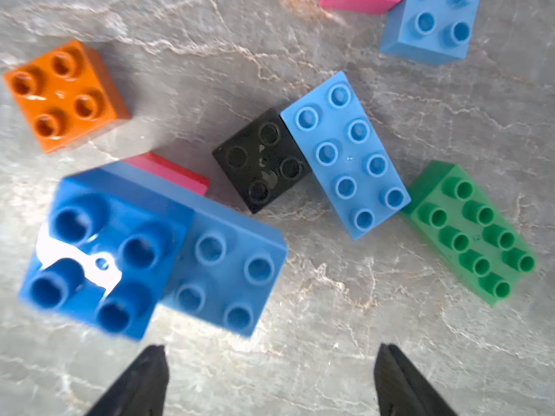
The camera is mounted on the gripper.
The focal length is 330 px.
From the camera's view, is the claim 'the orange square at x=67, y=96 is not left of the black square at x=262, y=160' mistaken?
Yes.
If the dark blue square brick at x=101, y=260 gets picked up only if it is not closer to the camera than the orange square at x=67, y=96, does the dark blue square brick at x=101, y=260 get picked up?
No.
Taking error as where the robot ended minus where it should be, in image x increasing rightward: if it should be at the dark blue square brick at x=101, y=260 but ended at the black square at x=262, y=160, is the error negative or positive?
Positive.
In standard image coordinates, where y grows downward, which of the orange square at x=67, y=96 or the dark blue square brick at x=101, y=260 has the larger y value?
The dark blue square brick.
